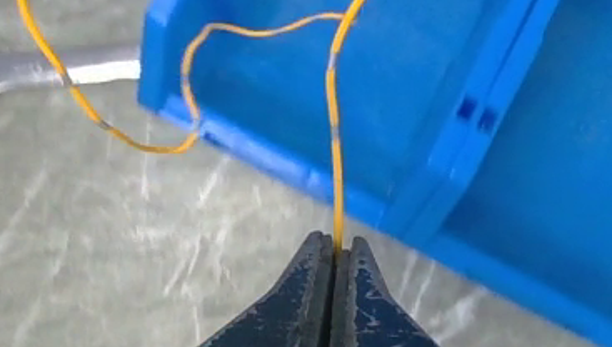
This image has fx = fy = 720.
Say the depth of the spot at pixel <526, 284>. Measure in cm. Just the number.
37.0
What's the distance to the spot at pixel <134, 25> from the camera position, in cm? Just the number.
44.8
What distance separates the spot at pixel <274, 194> from the camera, in cm? Just the number.
43.8
Is the distance from the camera to the spot at pixel <234, 39> greater than the distance to the spot at pixel <279, 301>? Return a boolean.
True
What's the distance to the spot at pixel <199, 324> from the camera position, in cm? Just the number.
43.7
What's the distance to the spot at pixel <217, 132> from the camera position, in cm? Just the number.
37.6
